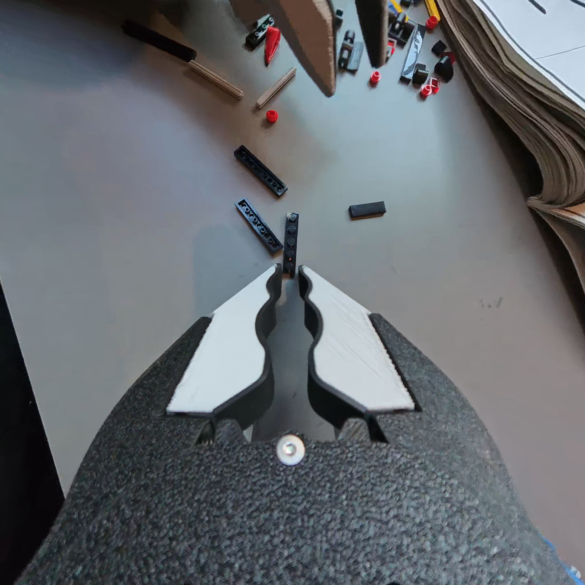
the surface at x=497, y=114 distance to camera: 18.4 centimeters
the surface at x=365, y=155 distance to camera: 17.1 centimeters
the surface at x=183, y=49 distance to camera: 16.1 centimeters
the surface at x=561, y=163 distance to camera: 15.3 centimeters
the surface at x=112, y=320 distance to camera: 14.2 centimeters
the surface at x=410, y=153 distance to camera: 17.4 centimeters
direct distance the surface at x=183, y=49–the surface at x=5, y=40: 10.8 centimeters
the surface at x=5, y=40 depth: 15.3 centimeters
